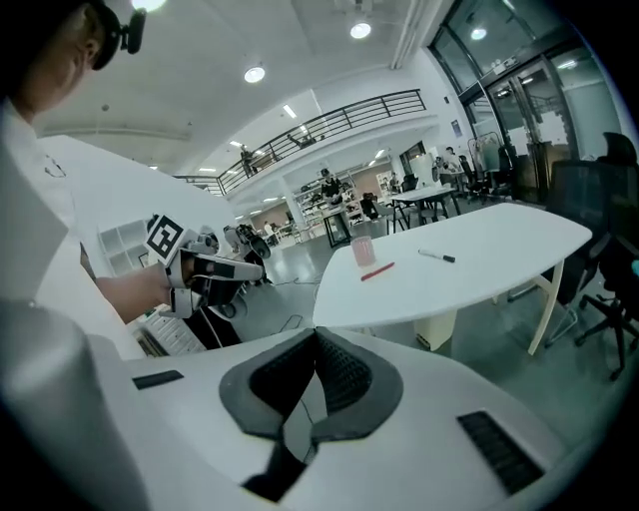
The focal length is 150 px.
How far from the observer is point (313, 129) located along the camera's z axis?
4096 mm

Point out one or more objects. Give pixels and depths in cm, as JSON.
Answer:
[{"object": "holder", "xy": [361, 251], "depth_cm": 58.6}]

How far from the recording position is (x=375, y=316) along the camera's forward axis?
344mm

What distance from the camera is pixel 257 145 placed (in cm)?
506.6

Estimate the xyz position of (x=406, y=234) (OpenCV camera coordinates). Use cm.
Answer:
(47.9, -10.3, 73.8)

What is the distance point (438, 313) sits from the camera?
0.28 m

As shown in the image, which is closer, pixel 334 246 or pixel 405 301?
pixel 405 301

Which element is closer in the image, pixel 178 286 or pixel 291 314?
pixel 178 286

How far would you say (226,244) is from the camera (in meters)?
3.00

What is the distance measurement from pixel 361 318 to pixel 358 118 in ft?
18.19

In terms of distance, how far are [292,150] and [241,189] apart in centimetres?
219.3

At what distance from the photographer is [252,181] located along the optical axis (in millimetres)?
4590

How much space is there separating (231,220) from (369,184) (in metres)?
5.29

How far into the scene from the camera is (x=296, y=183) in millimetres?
5256

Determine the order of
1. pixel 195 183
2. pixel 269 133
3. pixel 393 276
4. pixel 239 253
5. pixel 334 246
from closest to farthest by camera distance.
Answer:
pixel 393 276 < pixel 239 253 < pixel 334 246 < pixel 195 183 < pixel 269 133

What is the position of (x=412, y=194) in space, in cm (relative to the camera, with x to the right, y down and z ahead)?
(147.2, -91.1, 202.1)

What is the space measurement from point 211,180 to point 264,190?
2.23 m

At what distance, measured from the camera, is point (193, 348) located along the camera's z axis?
1.33m
